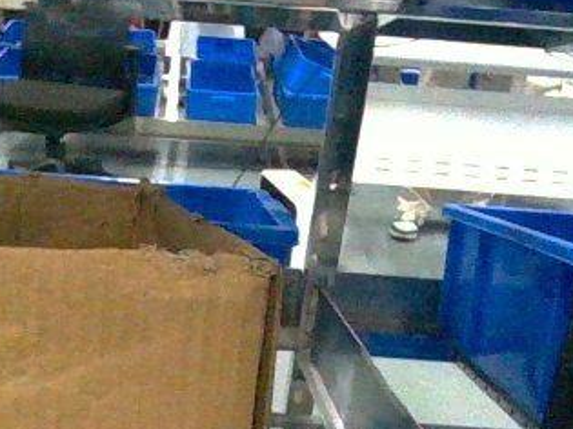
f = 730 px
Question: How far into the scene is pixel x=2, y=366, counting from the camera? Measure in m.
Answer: approximately 0.258 m

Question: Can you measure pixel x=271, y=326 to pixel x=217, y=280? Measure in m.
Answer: approximately 0.032 m

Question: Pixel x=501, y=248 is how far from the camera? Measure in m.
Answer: approximately 0.834 m

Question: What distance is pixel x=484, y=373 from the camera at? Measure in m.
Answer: approximately 0.856 m

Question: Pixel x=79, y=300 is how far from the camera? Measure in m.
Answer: approximately 0.265 m

